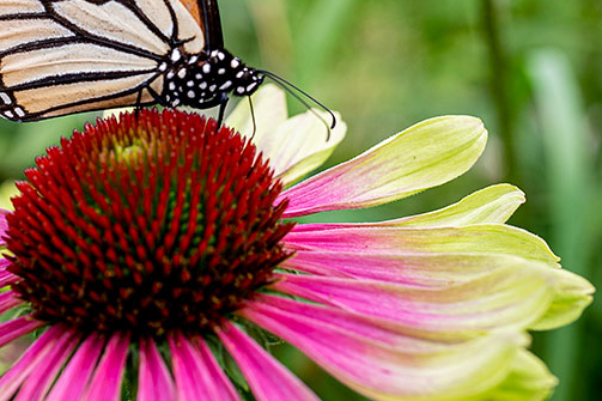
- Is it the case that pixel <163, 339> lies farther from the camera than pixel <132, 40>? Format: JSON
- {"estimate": false}
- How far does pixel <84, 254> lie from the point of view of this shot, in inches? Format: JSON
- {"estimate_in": 8.7}
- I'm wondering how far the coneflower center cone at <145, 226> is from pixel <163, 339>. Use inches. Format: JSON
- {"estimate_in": 0.6}
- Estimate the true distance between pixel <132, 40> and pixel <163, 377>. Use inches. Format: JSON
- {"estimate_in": 3.0}
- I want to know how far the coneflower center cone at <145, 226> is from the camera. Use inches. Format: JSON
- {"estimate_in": 8.7}
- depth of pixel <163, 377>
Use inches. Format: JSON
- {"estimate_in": 8.3}
